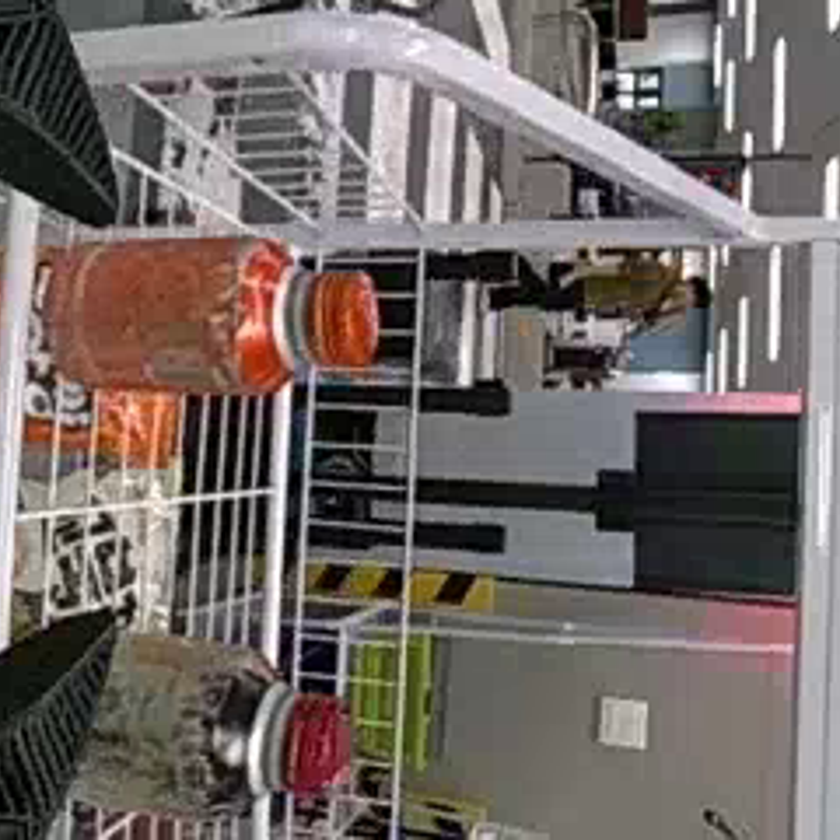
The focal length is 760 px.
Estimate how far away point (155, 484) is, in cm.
57.3
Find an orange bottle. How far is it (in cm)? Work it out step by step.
Location: (201, 316)
Edges: (47, 315), (376, 315)
Apparent size = 376 - 47 = 329 px
Physical size ≈ 13.1 cm
Depth = focal length · physical size / apparent size = 760 · 13.1 / 329 = 30.3 cm
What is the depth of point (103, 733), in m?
0.282
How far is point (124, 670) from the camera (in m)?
0.293
